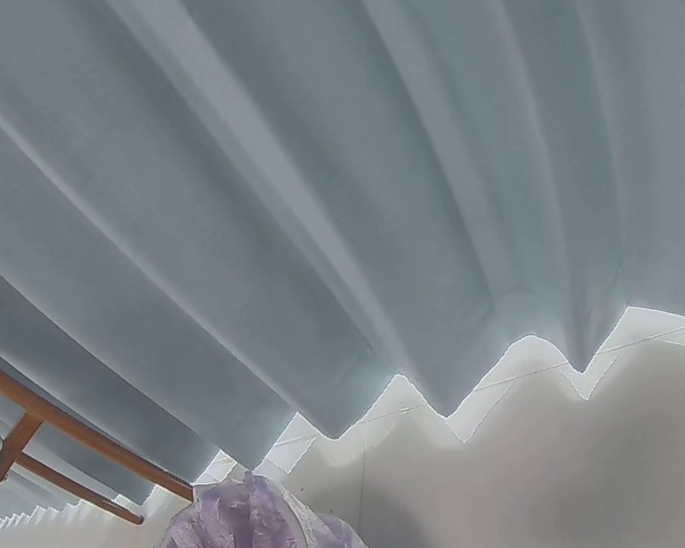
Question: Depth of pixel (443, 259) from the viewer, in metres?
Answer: 0.45 m

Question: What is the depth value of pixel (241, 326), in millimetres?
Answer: 494 mm

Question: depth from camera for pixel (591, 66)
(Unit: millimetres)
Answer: 295 mm

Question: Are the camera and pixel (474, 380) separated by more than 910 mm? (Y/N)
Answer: N

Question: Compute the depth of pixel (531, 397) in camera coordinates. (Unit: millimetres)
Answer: 471 mm

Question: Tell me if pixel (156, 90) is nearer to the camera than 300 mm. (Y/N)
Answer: N

